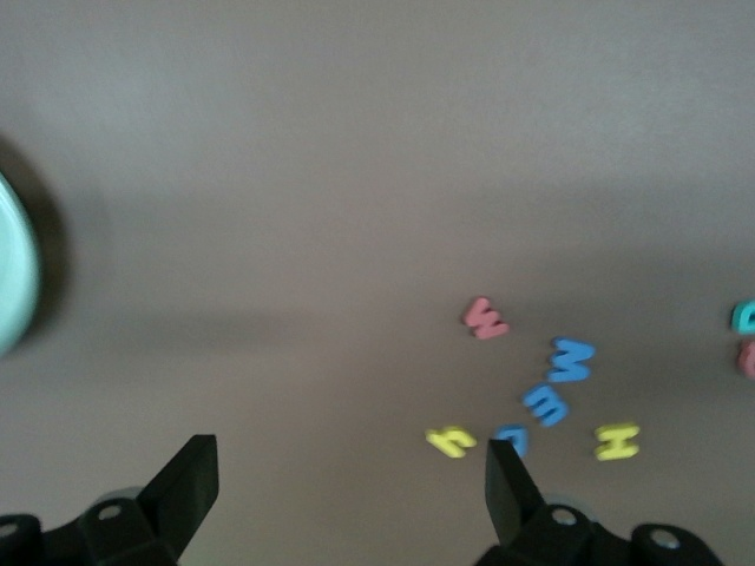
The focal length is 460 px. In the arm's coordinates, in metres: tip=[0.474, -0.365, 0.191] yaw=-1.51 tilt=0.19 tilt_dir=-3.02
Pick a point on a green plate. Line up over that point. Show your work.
Green plate: at (19, 254)
Where the gripper would land: (364, 295)
Gap right in the image ~ -0.245 m
Gap up in the image ~ 0.043 m
Image right, in the arm's axes = (cos(yaw), sin(yaw)) = (cos(-1.51), sin(-1.51)) = (0.061, -0.998)
Image up, in the arm's axes = (-sin(yaw), cos(yaw)) = (0.998, 0.061)
Move = gap right * image right + gap up * image up = -0.245 * (0.061, -0.998) + 0.043 * (0.998, 0.061) = (0.028, 0.247) m
Goal = tip + move = (0.474, -0.365) + (0.028, 0.247) = (0.502, -0.118) m
Distance to move = sqrt(0.028**2 + 0.247**2) = 0.249 m
Already lined up (within 0.02 m)? 0.249 >= 0.02, so no
